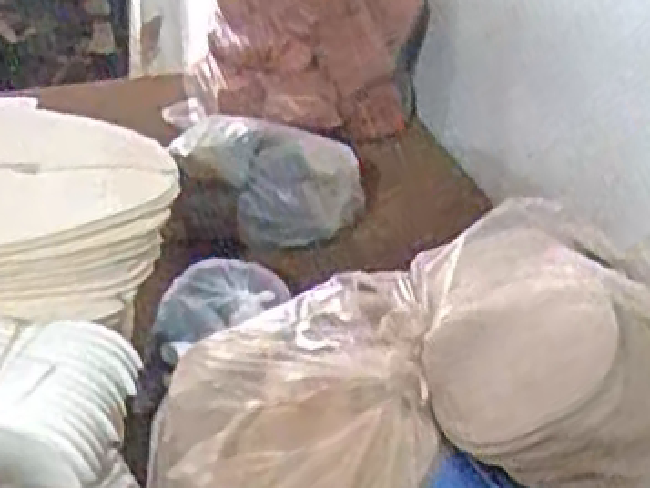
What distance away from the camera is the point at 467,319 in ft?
2.236

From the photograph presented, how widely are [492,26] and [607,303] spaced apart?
23.77 inches

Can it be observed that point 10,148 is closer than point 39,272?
No

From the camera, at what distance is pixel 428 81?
129.9 cm

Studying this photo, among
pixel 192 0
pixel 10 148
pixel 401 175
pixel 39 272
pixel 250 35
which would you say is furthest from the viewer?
pixel 192 0

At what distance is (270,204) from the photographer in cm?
103.7

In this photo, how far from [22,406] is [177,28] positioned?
214.6cm

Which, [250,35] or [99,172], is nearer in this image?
[99,172]

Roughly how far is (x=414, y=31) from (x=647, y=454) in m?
0.762

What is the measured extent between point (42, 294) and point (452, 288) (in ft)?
1.041

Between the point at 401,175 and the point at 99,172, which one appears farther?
the point at 401,175

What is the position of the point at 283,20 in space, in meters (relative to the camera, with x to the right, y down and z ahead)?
(-0.046, -0.247, 1.187)

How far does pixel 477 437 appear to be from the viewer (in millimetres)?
620

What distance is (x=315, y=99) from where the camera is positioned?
3.975ft

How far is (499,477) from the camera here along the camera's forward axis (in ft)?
2.028

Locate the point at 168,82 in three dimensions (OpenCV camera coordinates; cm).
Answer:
(-21.5, -22.1, 146.5)

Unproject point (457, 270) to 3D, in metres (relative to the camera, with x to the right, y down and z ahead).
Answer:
(0.091, 0.018, 0.750)

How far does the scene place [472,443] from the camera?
24.40 inches

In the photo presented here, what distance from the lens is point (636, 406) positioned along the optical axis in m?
0.611

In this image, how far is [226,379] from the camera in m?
0.710

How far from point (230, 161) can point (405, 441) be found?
0.491 m

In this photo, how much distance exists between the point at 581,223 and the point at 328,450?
281 millimetres

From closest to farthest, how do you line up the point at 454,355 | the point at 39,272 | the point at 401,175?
the point at 454,355, the point at 39,272, the point at 401,175
